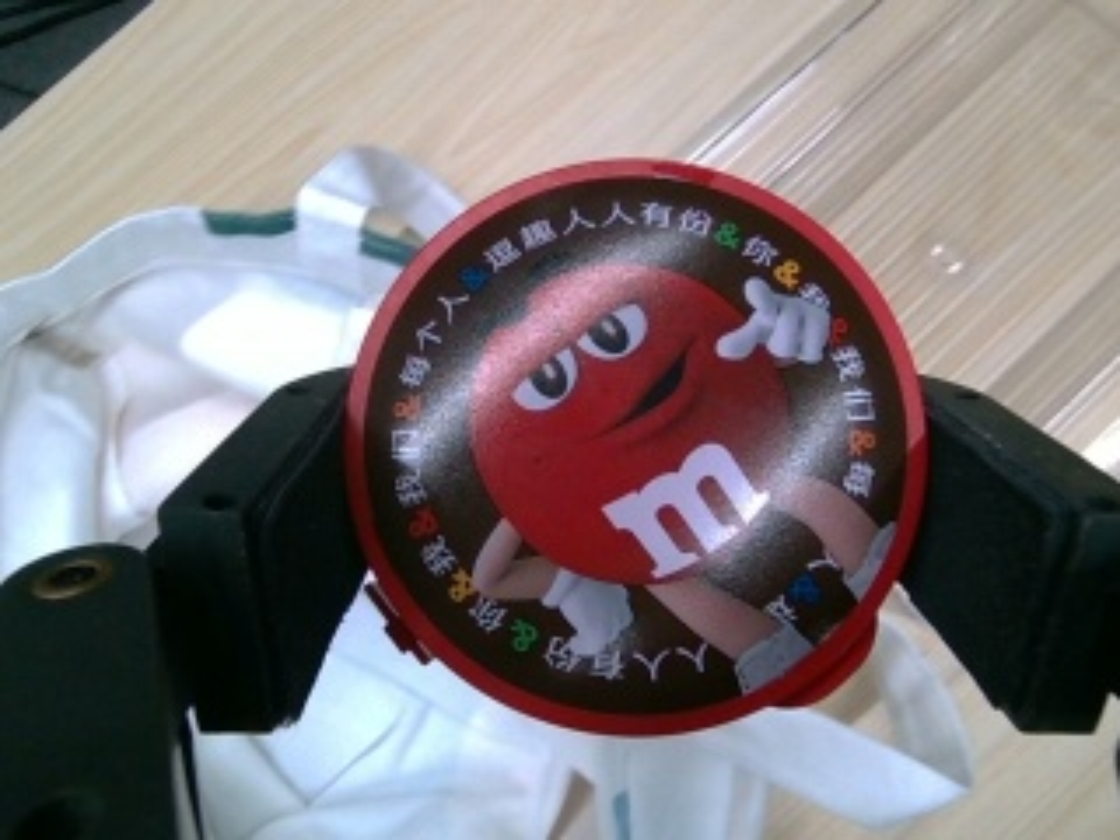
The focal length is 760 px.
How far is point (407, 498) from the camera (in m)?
0.088
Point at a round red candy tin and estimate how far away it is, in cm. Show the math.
Position in the image: (638, 407)
Edge pixels: (348, 448), (922, 448)
Apparent size = 922 - 348 = 574 px
Real size ≈ 6.6 cm
Depth = focal length × real size / apparent size = 760 × 6.6 / 574 = 8.7 cm
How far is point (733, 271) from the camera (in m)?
0.087
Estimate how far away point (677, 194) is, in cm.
8.7
